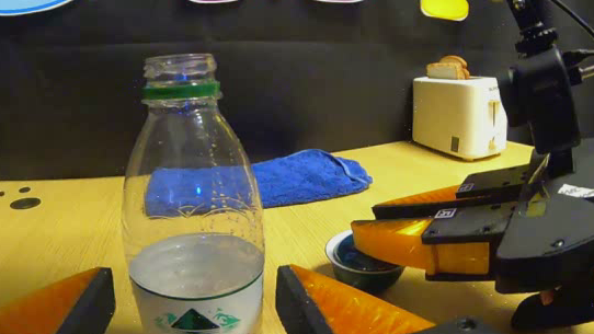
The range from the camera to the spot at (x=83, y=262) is 0.33 metres.
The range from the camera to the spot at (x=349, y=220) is 0.45 metres.
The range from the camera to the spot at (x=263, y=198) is 0.50 metres.
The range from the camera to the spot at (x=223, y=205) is 0.13 metres.
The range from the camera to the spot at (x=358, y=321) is 0.11 metres.
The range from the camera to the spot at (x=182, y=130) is 0.13 metres.
